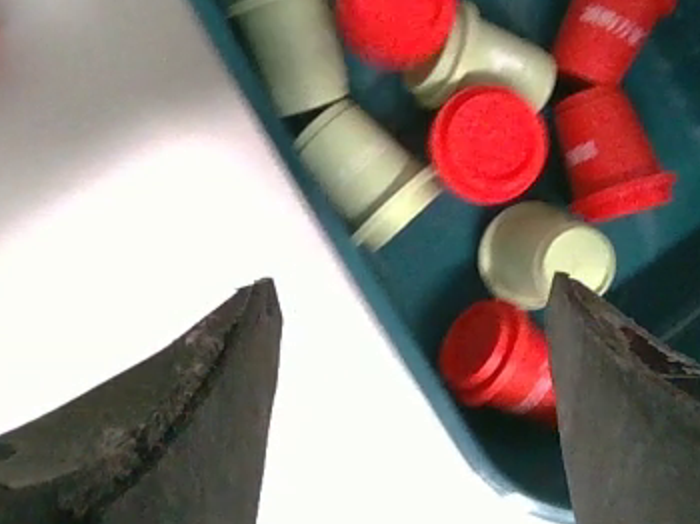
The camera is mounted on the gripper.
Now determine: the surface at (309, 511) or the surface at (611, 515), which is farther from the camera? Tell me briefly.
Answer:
The surface at (309, 511) is further away.
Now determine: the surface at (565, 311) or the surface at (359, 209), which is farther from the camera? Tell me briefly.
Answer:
The surface at (359, 209) is further away.
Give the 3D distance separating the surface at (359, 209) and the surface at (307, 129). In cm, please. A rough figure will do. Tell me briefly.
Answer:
Around 3 cm, point to point.
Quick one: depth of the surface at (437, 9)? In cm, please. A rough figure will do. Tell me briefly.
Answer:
That's 23 cm.
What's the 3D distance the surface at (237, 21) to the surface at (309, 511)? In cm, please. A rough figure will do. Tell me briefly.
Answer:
About 16 cm, straight-line.
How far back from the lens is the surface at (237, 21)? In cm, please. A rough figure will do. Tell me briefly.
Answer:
About 24 cm.
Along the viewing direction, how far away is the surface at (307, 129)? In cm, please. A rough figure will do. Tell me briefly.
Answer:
25 cm, roughly.
